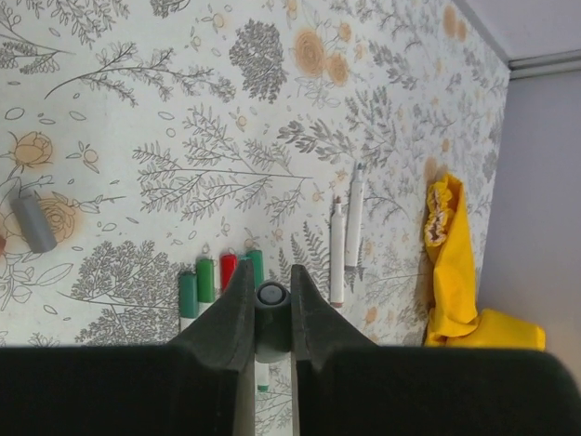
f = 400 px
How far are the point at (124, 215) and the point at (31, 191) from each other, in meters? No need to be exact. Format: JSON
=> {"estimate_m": 0.05}
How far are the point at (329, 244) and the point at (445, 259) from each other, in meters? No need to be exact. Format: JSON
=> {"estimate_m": 0.21}
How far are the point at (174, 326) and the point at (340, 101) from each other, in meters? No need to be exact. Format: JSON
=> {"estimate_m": 0.26}
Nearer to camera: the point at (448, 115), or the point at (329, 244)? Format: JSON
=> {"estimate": "point at (329, 244)"}
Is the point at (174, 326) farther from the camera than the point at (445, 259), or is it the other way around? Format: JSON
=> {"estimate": "point at (445, 259)"}
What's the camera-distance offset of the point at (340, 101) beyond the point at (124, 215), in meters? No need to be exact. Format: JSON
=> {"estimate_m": 0.14}
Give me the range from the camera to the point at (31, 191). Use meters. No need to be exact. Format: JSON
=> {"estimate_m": 0.21}
